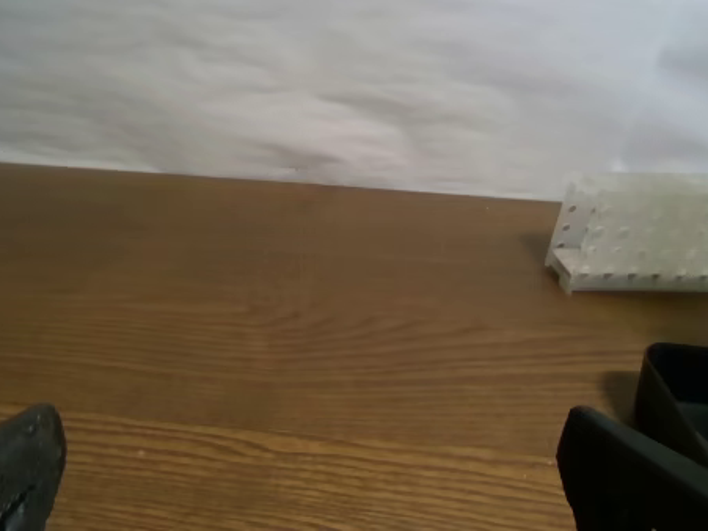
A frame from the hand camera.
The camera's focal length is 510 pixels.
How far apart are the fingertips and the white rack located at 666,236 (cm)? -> 44.6 cm
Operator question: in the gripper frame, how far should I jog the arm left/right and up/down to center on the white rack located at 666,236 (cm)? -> 28.0 cm right, then 10.5 cm down
